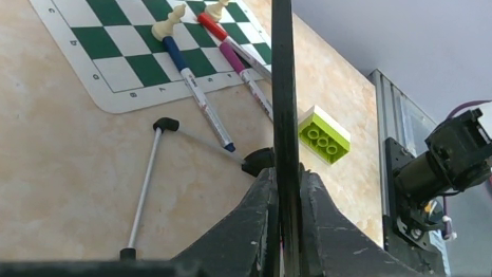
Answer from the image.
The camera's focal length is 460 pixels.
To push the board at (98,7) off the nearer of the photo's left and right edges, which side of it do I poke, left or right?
right

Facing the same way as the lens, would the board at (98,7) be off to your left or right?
left

